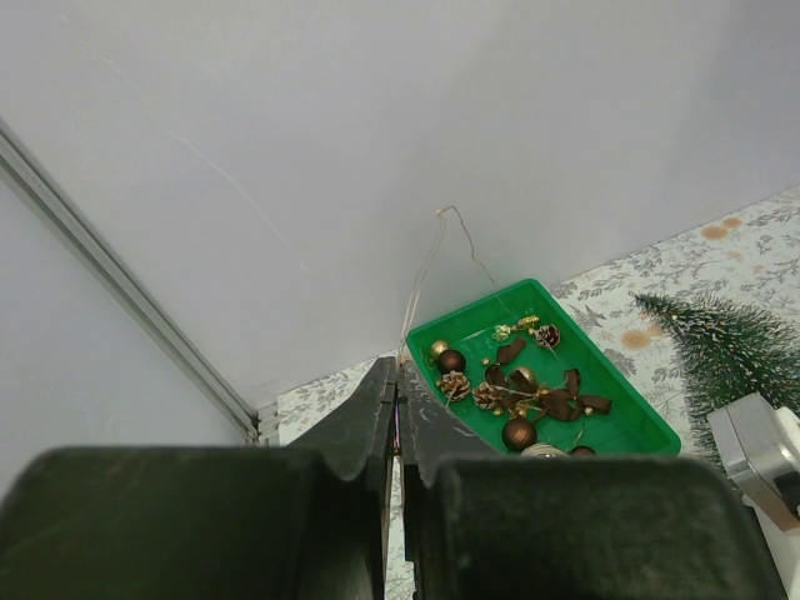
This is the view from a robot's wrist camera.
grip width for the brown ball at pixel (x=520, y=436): 4.6 cm
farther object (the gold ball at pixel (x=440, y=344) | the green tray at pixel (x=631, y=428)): the gold ball
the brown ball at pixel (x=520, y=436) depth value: 65.3 cm
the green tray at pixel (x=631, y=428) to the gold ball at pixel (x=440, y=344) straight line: 31.6 cm
